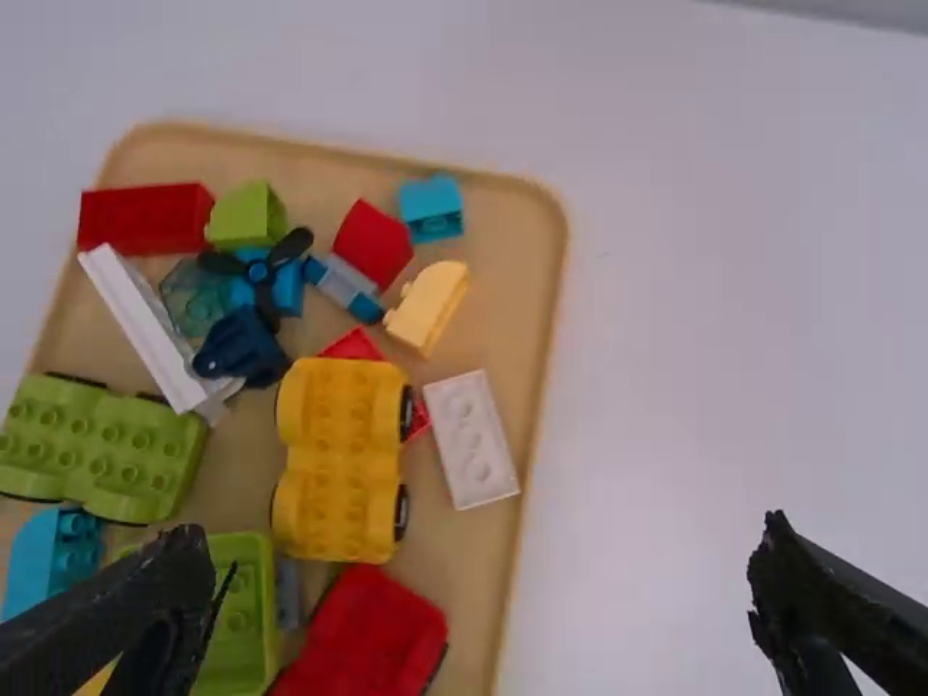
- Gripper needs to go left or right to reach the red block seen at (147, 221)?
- left
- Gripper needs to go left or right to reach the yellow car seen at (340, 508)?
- left
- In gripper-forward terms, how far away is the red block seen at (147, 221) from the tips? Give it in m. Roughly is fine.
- 0.23 metres
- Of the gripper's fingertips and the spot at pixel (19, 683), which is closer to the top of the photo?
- the gripper's fingertips
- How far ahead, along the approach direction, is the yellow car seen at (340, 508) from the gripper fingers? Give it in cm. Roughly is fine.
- 14 centimetres
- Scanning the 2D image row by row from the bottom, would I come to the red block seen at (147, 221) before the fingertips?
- no
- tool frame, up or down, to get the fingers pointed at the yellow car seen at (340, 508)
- down
